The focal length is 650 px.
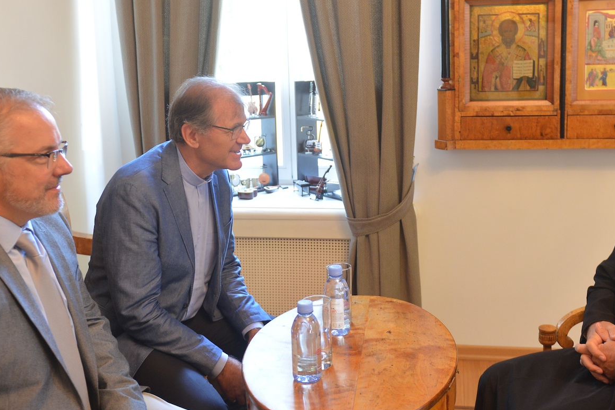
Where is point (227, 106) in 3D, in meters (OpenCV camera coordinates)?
(-0.27, -0.34, 2.19)

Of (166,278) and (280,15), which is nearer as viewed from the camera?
(166,278)

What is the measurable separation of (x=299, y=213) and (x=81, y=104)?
4.03 feet

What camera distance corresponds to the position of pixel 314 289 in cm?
327

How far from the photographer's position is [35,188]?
60.4 inches

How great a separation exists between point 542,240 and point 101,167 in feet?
7.47

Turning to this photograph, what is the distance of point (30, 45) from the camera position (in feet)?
9.15

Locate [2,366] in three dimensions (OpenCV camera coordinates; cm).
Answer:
(-68, 35, 150)

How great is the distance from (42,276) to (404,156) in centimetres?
180

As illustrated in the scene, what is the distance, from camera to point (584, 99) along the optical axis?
281 cm

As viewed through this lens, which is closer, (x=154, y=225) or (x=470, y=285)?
(x=154, y=225)

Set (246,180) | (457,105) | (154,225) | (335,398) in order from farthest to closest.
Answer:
(246,180) → (457,105) → (154,225) → (335,398)

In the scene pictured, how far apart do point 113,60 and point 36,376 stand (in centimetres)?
220

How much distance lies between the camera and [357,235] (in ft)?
10.1

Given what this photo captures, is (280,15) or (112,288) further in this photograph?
(280,15)

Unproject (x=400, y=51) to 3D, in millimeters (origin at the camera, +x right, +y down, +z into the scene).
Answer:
(431, -708, 2919)

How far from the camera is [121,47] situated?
314 centimetres

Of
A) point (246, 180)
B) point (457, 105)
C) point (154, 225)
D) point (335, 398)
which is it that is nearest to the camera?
point (335, 398)

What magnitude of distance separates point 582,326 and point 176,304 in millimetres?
1319

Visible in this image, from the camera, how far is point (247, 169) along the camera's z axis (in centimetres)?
351

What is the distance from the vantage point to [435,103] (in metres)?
3.10

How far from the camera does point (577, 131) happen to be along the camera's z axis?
2.82m

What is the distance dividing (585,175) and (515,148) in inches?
15.7
